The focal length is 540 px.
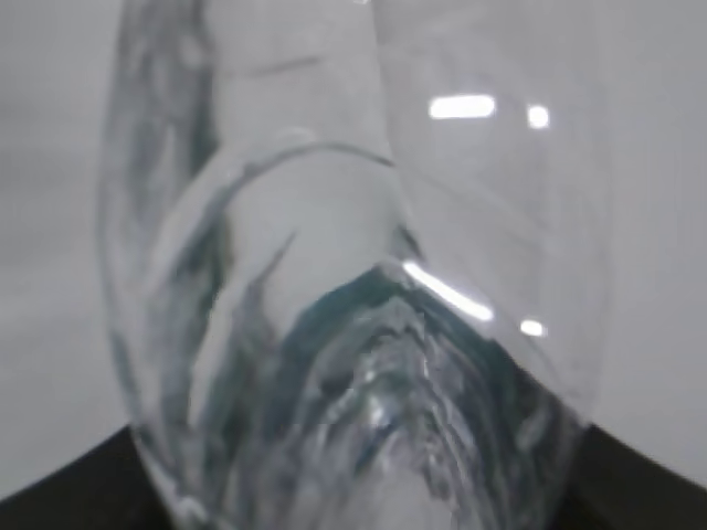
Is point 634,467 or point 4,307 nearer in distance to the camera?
point 634,467

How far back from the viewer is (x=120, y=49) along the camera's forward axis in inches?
9.76

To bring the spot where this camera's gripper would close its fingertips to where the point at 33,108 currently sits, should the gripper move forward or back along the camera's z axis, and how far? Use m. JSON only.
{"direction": "forward", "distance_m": 0.086}

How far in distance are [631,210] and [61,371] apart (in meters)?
0.352

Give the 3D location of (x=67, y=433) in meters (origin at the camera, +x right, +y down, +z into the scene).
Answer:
(-0.112, 0.073, 0.212)

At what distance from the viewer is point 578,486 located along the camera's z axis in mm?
67

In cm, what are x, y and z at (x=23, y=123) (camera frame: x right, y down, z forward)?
(-12.3, -4.5, 20.3)

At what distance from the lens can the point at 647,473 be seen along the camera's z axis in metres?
0.070

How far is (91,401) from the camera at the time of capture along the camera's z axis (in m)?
0.222

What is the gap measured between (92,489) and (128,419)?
0.187 m

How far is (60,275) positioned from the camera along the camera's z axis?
21.2cm

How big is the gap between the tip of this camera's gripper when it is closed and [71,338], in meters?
0.146

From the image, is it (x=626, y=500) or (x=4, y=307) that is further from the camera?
(x=4, y=307)

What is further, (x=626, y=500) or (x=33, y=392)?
(x=33, y=392)

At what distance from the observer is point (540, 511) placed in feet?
0.247

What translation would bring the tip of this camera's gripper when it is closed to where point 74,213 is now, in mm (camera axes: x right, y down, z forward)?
(-112, -38, 99)

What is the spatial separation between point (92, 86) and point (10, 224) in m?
0.070

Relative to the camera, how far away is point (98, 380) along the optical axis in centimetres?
22.5

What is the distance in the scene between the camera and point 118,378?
0.233 m

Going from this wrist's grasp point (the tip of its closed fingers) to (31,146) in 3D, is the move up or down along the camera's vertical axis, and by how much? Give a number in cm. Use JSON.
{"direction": "up", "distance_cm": 6.3}

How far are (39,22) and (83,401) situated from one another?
149mm

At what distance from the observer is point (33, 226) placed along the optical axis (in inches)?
8.05

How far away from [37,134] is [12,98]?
0.047ft

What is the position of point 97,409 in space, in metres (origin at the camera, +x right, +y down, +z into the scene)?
(-0.106, 0.067, 0.224)
